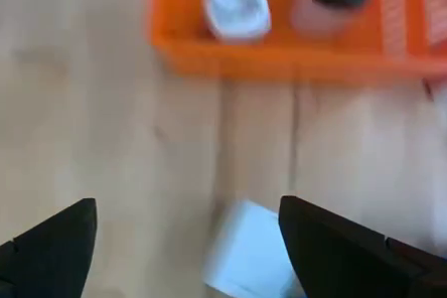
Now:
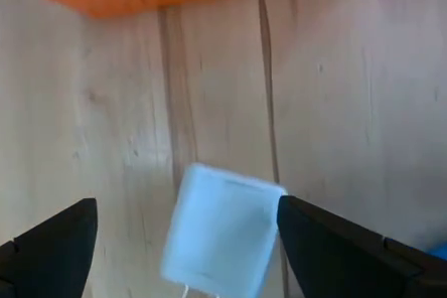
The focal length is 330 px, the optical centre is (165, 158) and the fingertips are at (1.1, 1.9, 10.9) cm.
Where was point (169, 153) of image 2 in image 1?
[211, 190]
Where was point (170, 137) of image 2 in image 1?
[215, 177]
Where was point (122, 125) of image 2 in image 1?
[178, 160]
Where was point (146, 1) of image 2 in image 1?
[213, 68]
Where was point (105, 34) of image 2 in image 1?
[179, 86]
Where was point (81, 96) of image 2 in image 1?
[148, 130]
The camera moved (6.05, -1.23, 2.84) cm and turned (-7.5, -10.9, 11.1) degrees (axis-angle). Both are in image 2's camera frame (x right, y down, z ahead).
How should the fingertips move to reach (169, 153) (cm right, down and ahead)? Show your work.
Match in image 1: (211, 190)
Lens distortion: small
Corrected for the turn = (211, 190) rotated by (7.5, 10.9, -11.1) degrees = (278, 131)
Parallax in x = 278 - 169 = 109 px
Pixels from centre = 278 - 165 = 113 px
Depth = (focal length * move right - pixels from centre * move ahead) / parallax = (330 * 6.05 - 113 * 2.84) / 109 = (1996.5 - 320.92) / 109 = 1675.58 / 109 = 15.4 cm
Right of the camera = (x - centre x) * depth / focal length = (169 - 165) * 15.4 / 330 = 0.2 cm
Down from the camera = (y - centre y) * depth / focal length = (153 - 158) * 15.4 / 330 = -0.2 cm
Offset = (right, down, depth) - fingertips = (0.2, -0.2, 15.4) - (1.1, 1.9, 10.9) = (-0.9, -2.1, 4.5) cm
Between the fingers? no
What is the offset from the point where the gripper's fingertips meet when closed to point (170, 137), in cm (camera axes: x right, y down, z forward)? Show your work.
Match in image 1: (215, 177)
Lens distortion: small
Corrected for the turn = (215, 177) rotated by (7.5, 10.9, -11.1) degrees = (281, 117)
Parallax in x = 281 - 170 = 111 px
Pixels from centre = 281 - 165 = 116 px
Depth = (focal length * move right - pixels from centre * move ahead) / parallax = (330 * 6.05 - 116 * 2.84) / 111 = (1996.5 - 329.44) / 111 = 1667.06 / 111 = 15.0 cm
Right of the camera = (x - centre x) * depth / focal length = (170 - 165) * 15.0 / 330 = 0.2 cm
Down from the camera = (y - centre y) * depth / focal length = (137 - 158) * 15.0 / 330 = -1.0 cm
Offset = (right, down, depth) - fingertips = (0.2, -1.0, 15.0) - (1.1, 1.9, 10.9) = (-0.9, -2.9, 4.1) cm
Between the fingers? no
